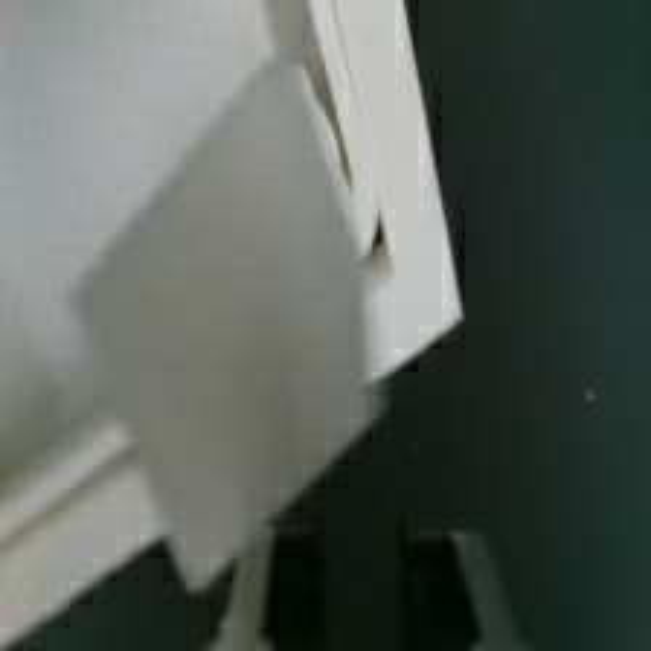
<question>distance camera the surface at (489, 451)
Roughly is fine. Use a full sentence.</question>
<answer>The surface at (489, 451) lies at roughly 222mm from the camera.</answer>
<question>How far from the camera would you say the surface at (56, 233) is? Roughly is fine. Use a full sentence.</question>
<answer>The surface at (56, 233) appears at a camera distance of 188mm.</answer>
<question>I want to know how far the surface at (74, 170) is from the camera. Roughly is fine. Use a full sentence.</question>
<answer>In this image, the depth of the surface at (74, 170) is roughly 183mm.</answer>
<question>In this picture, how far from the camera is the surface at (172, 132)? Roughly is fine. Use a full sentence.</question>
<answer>Along the camera's viewing axis, the surface at (172, 132) is 182mm out.</answer>
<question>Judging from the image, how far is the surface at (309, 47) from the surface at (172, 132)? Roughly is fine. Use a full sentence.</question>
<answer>The real-world distance between the surface at (309, 47) and the surface at (172, 132) is approximately 57mm.</answer>
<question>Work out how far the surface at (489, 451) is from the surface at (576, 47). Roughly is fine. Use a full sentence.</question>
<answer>Going straight from the surface at (489, 451) to the surface at (576, 47) covers 106mm.</answer>
